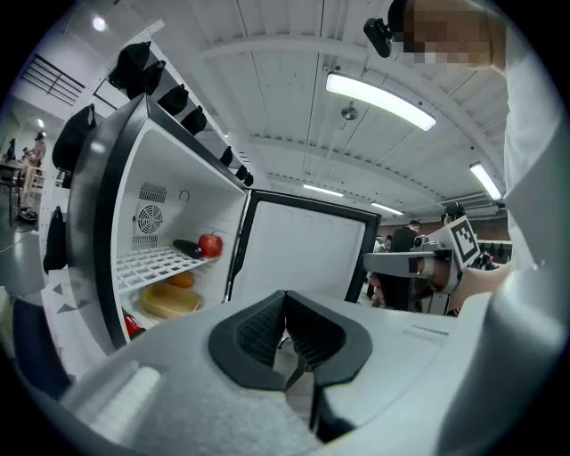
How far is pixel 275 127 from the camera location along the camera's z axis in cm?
220.1

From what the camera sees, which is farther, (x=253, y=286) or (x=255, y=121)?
(x=255, y=121)

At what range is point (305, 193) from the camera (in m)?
4.444

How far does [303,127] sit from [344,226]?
7.984 ft

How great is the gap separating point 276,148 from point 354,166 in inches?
66.09

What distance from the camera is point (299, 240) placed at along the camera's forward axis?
0.401m

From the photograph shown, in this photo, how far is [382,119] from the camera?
132.4 centimetres

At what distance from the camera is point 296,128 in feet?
6.960

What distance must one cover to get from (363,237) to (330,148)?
2458mm

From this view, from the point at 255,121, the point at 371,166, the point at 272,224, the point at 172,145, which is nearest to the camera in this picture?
the point at 172,145

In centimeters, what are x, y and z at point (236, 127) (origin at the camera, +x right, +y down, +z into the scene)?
(-86.9, -176.1, 201.4)

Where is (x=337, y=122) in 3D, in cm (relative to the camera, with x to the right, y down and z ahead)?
(81.2, -162.0, 171.5)

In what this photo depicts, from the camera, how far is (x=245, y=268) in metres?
0.423

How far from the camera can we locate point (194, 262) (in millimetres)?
320

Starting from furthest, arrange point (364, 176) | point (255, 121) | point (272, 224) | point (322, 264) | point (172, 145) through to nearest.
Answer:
point (364, 176) > point (255, 121) > point (272, 224) > point (322, 264) > point (172, 145)

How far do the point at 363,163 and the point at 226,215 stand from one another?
305.9cm

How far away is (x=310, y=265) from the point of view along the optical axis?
1.262 ft

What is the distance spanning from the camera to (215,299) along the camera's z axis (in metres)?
0.436

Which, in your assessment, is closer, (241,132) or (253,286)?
(253,286)

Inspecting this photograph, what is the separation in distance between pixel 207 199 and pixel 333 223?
0.437 meters

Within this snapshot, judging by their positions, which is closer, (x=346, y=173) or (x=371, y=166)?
(x=371, y=166)

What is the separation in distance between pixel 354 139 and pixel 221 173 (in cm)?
257.1

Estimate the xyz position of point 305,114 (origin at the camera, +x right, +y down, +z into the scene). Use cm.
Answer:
(32.4, -173.9, 172.5)
